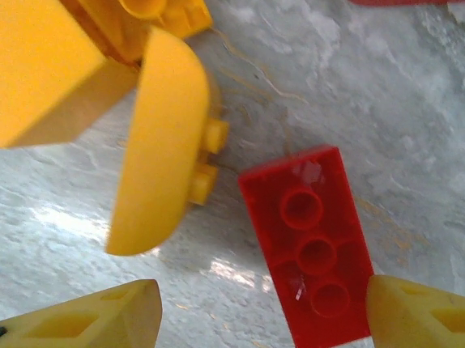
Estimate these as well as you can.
breadth of the curved orange-yellow lego at pixel column 158, row 149 (cm) ... 2.3
measured distance the red lego at pixel column 312, row 245 to the curved orange-yellow lego at pixel column 158, row 149 (cm) ... 5.6
the curved orange-yellow lego at pixel column 158, row 149 major axis length (cm) ... 5.5
